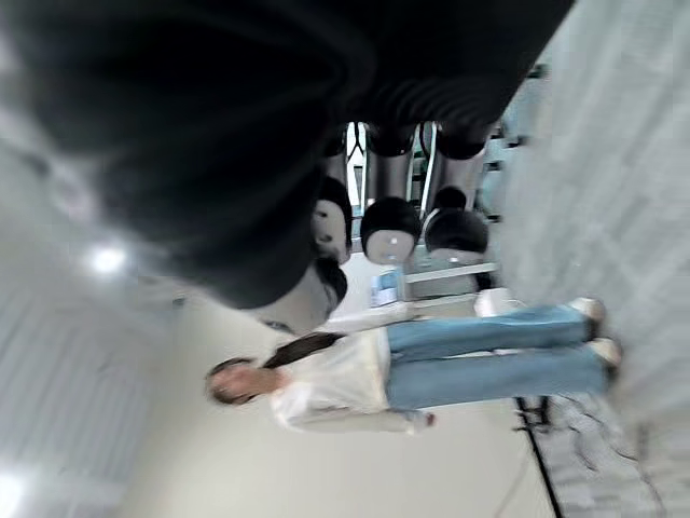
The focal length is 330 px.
What's the camera's distance to point (652, 277)?
Answer:
1.02 meters
How much deeper does point (92, 440) sit in the image than point (18, 405)?
Answer:
0.40 meters
In this photo, does the person at (431, 362) lie less than 2 meters from the point the shot was taken from? (Y/N)
Answer:
Y
Camera-wise, point (246, 275) or point (38, 431), which is closer?
Answer:
Point (246, 275)
Which one's nearer, point (120, 196) or point (56, 298)?
Answer:
Point (120, 196)
Point (652, 277) to the person at (431, 362), how far?
Answer:
0.77 meters
Please estimate how far point (246, 275) lies from point (18, 405).
Answer:
2.94 meters
